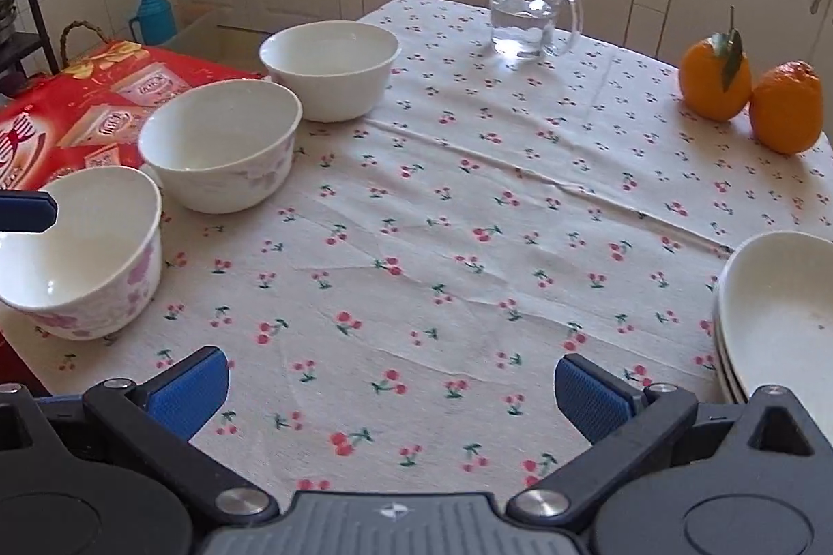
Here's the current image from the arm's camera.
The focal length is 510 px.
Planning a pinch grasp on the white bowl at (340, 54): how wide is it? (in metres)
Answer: 0.088 m
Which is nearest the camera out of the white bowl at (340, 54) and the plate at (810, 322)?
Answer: The plate
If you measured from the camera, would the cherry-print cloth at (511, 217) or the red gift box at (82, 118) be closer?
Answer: The cherry-print cloth
